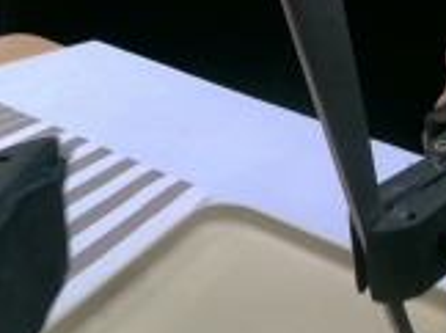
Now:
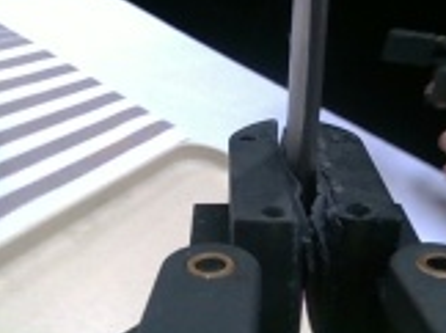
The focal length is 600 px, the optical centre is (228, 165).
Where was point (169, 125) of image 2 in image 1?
[188, 185]
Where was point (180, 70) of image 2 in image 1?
[197, 120]
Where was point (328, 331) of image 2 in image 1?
on the gripper
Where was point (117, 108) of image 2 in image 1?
[130, 177]
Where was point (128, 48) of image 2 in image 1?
[141, 106]
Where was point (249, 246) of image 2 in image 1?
on the gripper
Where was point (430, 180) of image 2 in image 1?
out of view
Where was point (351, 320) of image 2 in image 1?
on the gripper
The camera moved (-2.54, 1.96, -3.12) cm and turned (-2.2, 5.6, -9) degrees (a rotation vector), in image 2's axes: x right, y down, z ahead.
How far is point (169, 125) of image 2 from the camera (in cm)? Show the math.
Same point in image 1: (188, 185)
Lens distortion: small
Corrected for the turn = (188, 185) rotated by (2.2, -5.6, 9) degrees = (128, 151)
Shift in x = 128 - 169 = -41 px
Pixels from centre = 128 - 228 = -100 px
Depth = (focal length * move right - pixels from centre * move ahead) / shift = (600 * (-2.54) - (-100) * (-3.12)) / (-41) = (-1524 - 312) / (-41) = -1836 / (-41) = 44.8 cm
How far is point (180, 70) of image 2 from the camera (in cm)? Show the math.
Same point in image 1: (197, 120)
Lens distortion: small
Corrected for the turn = (197, 120) rotated by (2.2, -5.6, 9) degrees = (147, 87)
Shift in x = 147 - 180 = -33 px
Pixels from centre = 147 - 228 = -81 px
Depth = (focal length * move right - pixels from centre * move ahead) / shift = (600 * (-2.54) - (-81) * (-3.12)) / (-33) = (-1524 - 252.72) / (-33) = -1776.72 / (-33) = 53.8 cm
